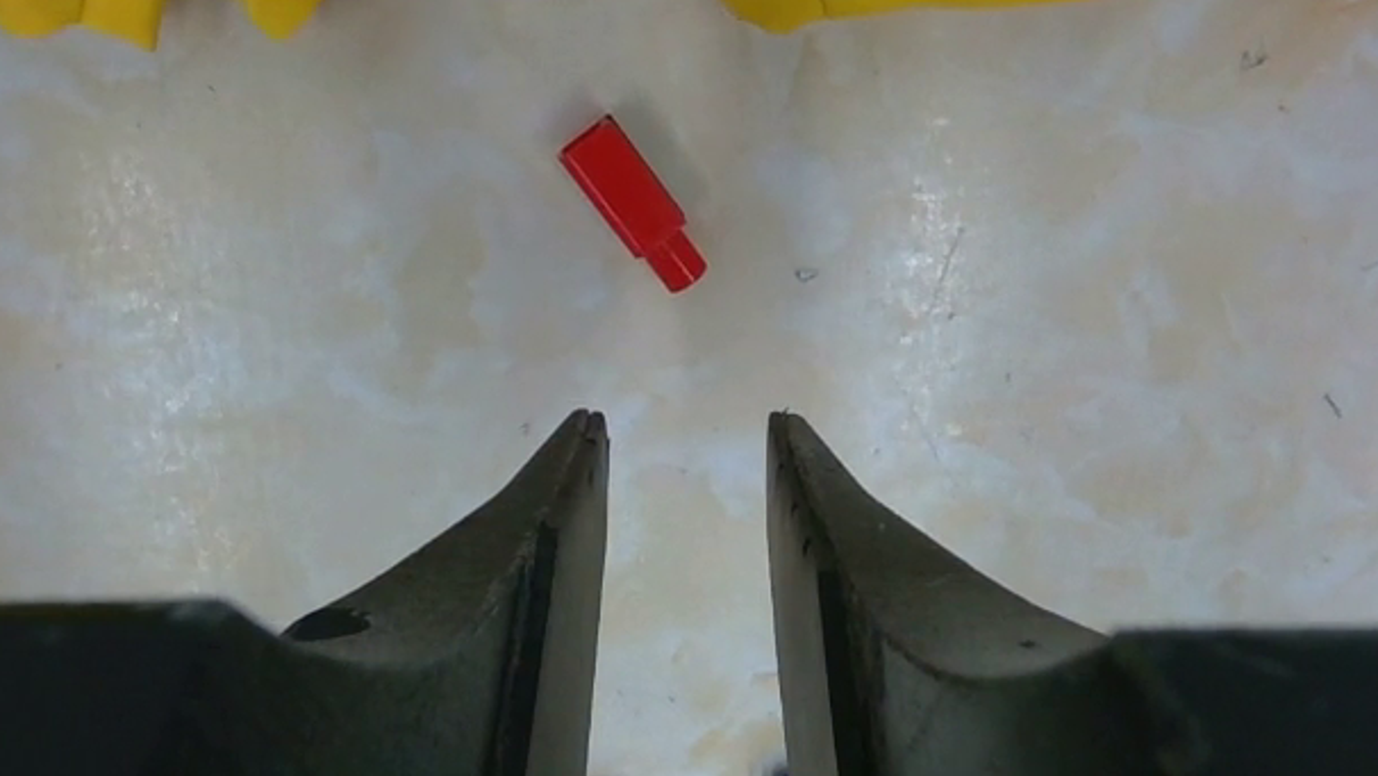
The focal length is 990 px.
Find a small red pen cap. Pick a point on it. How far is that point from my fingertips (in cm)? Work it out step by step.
Where the fingertips would meet: pixel (686, 440), depth ~ 14.9 cm
Small red pen cap: pixel (633, 203), depth ~ 17.7 cm
Ahead = object depth - fingertip depth = 17.7 - 14.9 = 2.8 cm
Right of the fingertips ~ -1.0 cm
Down from the fingertips ~ -3.9 cm
Total distance = sqrt(ahead**2 + right**2 + down**2) = sqrt(2.8**2 + (-1.0)**2 + (-3.9)**2) = 4.9 cm
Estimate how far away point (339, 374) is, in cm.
19.1
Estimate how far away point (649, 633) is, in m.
0.215
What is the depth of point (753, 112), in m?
0.187
